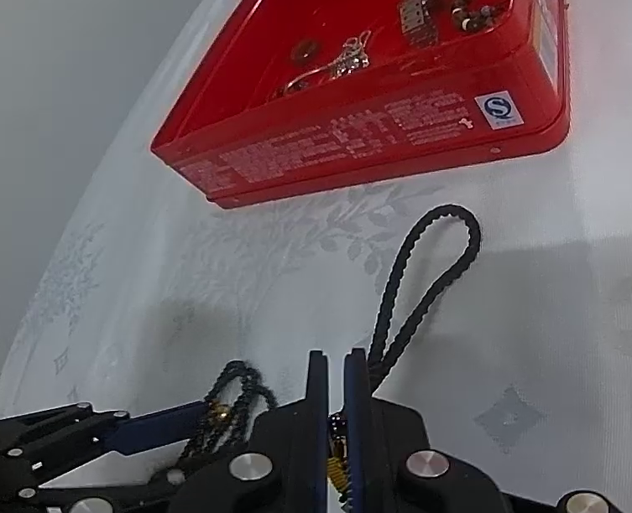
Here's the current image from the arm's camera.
whats closer to the camera the spot at 466,234 or the spot at 115,102
Answer:
The spot at 466,234 is closest.
Measure the spot at 190,299 to the spot at 3,158, straight line.
Answer:
Just about 99.6 centimetres.
Out of the spot at 221,242 and the spot at 36,510, which is closer in?
Answer:
Closer: the spot at 36,510
Determine whether the spot at 191,38 is located at a distance greater than 40 centimetres from the camera.
Answer:
Yes.
How much farther away does the spot at 3,158 sit than the spot at 190,299?
Answer:
I'd say 70.8 centimetres.
For the log: distance between the spot at 36,510 and the spot at 115,102?
Answer:
About 131.7 centimetres, straight-line.
